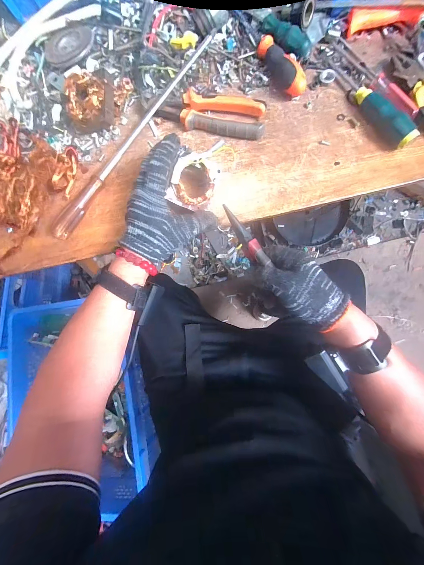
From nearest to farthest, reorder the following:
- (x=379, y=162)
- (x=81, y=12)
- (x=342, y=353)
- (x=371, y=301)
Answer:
(x=342, y=353) → (x=379, y=162) → (x=81, y=12) → (x=371, y=301)

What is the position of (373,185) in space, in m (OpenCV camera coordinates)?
(0.237, -0.143, 0.336)

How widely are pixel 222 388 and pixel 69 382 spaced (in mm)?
243

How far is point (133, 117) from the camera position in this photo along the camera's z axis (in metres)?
0.394

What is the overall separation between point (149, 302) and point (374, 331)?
30.5 cm

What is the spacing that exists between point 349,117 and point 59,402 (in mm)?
544

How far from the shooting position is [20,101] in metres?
0.400

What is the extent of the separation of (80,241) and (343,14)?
0.558 meters

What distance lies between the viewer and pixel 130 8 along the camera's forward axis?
39.0cm

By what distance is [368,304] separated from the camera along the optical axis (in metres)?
1.005

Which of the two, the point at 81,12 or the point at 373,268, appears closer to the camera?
the point at 81,12

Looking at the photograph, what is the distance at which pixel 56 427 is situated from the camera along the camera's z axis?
242mm

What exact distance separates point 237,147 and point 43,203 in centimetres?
33.0

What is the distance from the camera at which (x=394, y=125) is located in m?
0.316

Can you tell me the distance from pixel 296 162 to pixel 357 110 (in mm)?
117

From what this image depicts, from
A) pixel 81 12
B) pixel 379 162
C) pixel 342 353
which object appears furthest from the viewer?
pixel 81 12

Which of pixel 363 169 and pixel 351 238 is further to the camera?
pixel 351 238

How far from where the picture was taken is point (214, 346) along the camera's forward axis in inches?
18.16

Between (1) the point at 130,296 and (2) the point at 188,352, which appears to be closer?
(1) the point at 130,296

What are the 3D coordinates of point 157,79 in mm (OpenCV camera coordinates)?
(-93, -345, 388)

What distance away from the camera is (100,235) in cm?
37.2

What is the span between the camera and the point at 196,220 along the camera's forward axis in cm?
31.4

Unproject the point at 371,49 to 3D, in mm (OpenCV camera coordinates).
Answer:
(251, -366, 360)
